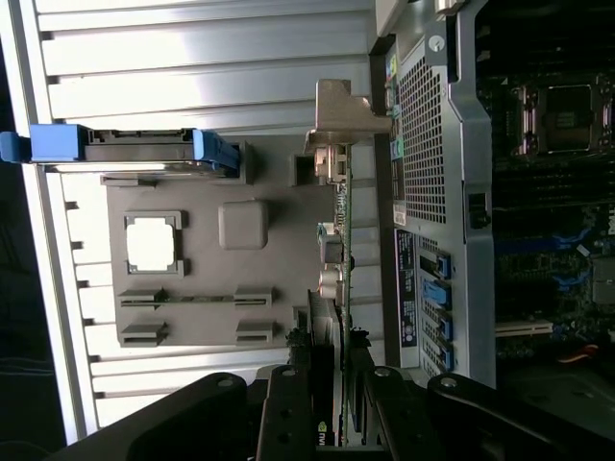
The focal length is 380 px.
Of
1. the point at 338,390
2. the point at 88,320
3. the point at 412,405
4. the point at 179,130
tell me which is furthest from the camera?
the point at 88,320

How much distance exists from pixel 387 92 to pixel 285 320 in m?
0.237

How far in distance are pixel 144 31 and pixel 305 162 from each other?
19.9 cm

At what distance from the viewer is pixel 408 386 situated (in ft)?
0.342

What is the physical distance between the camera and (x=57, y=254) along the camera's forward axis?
0.376 meters

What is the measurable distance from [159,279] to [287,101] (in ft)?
0.701

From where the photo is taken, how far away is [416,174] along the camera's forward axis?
0.937 ft

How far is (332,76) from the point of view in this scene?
35.9 cm

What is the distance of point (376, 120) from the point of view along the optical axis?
0.126 meters

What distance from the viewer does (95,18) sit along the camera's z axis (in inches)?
13.85

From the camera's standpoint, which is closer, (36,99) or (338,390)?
(338,390)

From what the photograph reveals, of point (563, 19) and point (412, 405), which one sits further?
point (563, 19)

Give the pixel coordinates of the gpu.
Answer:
(343,240)

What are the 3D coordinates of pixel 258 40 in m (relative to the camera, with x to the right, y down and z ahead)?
(-0.045, -0.184, 0.355)

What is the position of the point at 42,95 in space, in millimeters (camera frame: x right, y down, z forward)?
(-253, -134, 358)

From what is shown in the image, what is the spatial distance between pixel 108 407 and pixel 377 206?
351mm

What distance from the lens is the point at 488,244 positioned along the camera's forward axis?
21.1 cm

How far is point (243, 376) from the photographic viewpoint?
391mm
